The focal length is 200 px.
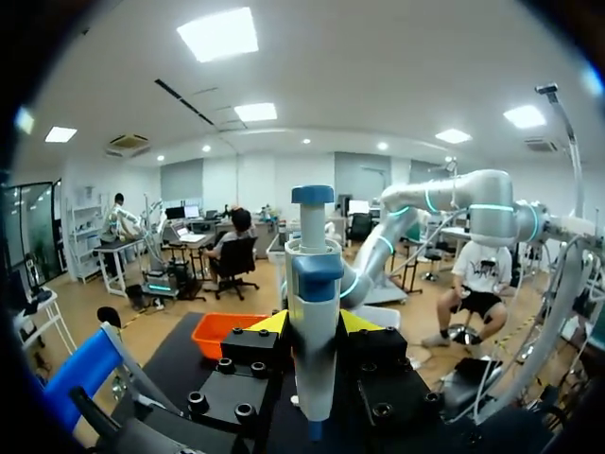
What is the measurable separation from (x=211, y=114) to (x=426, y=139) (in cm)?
432.1

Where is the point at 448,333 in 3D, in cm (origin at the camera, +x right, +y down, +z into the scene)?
(134.3, 95.5, 148.1)

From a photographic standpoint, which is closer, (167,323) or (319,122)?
(167,323)

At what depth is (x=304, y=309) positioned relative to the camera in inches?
3.40

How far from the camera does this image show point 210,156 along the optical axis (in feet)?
15.682

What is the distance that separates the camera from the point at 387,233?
2.160 feet

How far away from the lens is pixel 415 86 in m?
1.672

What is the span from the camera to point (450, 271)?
3.111 meters

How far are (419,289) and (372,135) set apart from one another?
305.5 centimetres

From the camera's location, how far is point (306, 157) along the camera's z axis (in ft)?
16.804

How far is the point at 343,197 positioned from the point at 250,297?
3.790m

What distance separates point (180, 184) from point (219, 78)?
452.1 centimetres

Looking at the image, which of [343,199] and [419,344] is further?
[343,199]

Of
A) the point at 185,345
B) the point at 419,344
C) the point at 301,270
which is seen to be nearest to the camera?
the point at 301,270

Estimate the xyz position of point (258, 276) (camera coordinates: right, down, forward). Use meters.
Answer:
(-0.877, 0.648, 3.142)

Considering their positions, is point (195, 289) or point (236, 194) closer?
point (195, 289)

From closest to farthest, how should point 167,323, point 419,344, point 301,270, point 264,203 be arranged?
point 301,270
point 419,344
point 167,323
point 264,203

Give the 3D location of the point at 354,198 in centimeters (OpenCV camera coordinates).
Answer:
(116.1, -108.3, 548.8)

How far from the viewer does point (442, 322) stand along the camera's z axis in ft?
4.471

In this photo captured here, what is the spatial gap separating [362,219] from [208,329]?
12.838 ft

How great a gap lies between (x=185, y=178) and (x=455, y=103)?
6.542m

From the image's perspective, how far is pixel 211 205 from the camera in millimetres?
5143

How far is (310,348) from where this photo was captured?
0.089 meters
